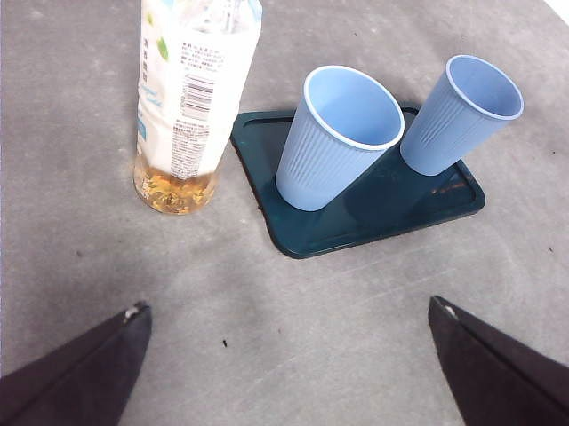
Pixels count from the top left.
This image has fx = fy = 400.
(1) Based on this photo, what's the distance between pixel (x=184, y=248) and pixel (x=361, y=85)?
1. 37.1 centimeters
2. 19.6 centimeters
Solution: 2. 19.6 centimeters
(2) As seen in the photo, which lies farther from the camera: pixel (x=273, y=125) or pixel (x=184, y=248)?
1. pixel (x=273, y=125)
2. pixel (x=184, y=248)
Solution: 1. pixel (x=273, y=125)
(3) Where along the depth axis is pixel (x=372, y=224), counting from the camera?
1. 39.2 centimeters
2. 5.1 centimeters
3. 10.1 centimeters
4. 19.9 centimeters
Solution: 1. 39.2 centimeters
(4) I want to know how far pixel (x=273, y=125) is from pixel (x=372, y=224).
1. 5.3 centimeters
2. 3.2 centimeters
3. 14.5 centimeters
4. 8.8 centimeters
Solution: 3. 14.5 centimeters
